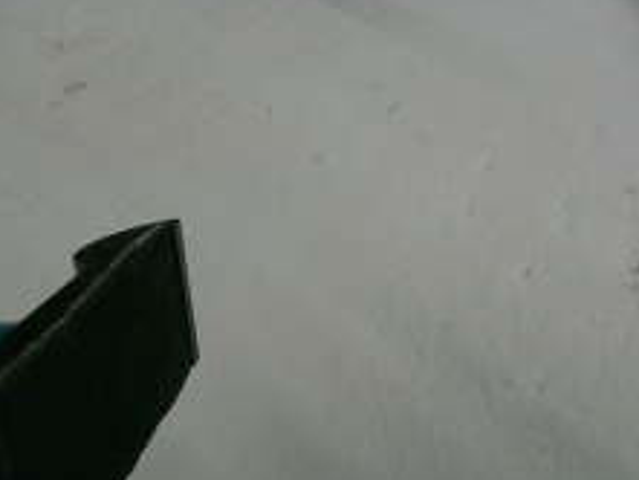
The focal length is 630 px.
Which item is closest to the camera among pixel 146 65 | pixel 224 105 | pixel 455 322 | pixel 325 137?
pixel 455 322

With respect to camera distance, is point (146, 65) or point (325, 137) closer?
point (325, 137)

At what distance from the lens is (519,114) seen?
0.671ft

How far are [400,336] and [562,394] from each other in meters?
0.043

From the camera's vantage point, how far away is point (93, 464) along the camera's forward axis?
76mm

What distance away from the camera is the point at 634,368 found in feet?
0.475

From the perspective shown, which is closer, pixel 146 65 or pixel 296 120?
pixel 296 120

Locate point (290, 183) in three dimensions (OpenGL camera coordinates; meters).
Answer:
(-0.008, 0.018, -0.205)

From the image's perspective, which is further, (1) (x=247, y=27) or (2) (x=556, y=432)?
(1) (x=247, y=27)

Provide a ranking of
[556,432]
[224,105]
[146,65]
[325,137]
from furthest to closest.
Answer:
[146,65] > [224,105] > [325,137] > [556,432]

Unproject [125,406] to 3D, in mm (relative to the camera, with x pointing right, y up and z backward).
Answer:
(-23, -20, -82)

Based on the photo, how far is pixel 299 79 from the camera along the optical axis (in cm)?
23.6

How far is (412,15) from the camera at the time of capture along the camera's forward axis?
0.248m

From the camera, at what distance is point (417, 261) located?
0.580 feet

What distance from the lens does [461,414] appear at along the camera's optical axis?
0.148 meters

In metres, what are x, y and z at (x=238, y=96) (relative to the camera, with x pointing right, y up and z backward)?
(-0.029, 0.053, -0.237)

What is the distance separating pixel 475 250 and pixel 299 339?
2.15 inches

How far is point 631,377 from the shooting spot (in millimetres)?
144

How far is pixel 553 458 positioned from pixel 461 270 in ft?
0.182

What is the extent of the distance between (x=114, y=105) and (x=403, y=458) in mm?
171

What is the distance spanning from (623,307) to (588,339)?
0.014 m

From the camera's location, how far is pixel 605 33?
8.73 inches

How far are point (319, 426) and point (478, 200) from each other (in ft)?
0.262
